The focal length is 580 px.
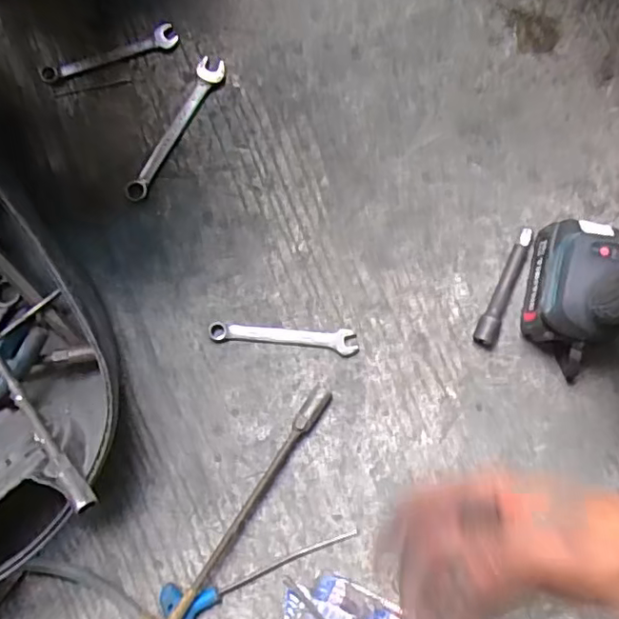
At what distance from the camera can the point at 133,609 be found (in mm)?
588

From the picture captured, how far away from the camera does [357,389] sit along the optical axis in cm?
59.3

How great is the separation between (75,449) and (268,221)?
0.289m

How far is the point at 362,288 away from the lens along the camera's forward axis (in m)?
0.600

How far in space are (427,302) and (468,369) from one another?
8.0 centimetres

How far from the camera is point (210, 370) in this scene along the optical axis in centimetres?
59.9

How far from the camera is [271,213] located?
0.607 meters

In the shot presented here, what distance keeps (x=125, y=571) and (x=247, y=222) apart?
38.0cm

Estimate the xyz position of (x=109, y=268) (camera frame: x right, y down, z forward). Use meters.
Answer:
(-0.210, -0.044, 0.608)

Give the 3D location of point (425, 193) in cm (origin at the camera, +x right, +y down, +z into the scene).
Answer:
(12.2, -12.2, 60.8)

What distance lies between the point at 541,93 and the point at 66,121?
0.508 metres

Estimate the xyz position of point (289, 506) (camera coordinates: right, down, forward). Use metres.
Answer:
(-0.021, 0.200, 0.590)

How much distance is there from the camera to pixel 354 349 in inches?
23.37

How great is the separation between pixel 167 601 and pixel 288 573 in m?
0.123

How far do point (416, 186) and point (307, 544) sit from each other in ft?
1.268

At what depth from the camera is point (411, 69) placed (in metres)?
0.618

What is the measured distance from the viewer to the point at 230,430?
59.8cm

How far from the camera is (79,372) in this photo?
60.6 cm
